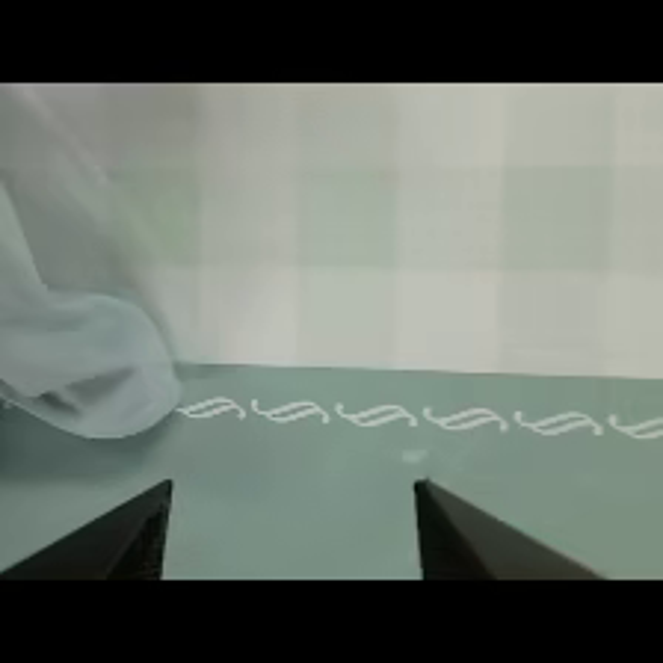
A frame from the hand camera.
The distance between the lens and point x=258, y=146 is 270 millimetres.
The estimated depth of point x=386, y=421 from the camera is 272 millimetres.
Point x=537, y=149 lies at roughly 255 millimetres from the camera.
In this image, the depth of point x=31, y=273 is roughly 288 millimetres.
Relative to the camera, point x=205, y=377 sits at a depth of 282 millimetres.
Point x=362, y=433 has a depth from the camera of 274 millimetres.
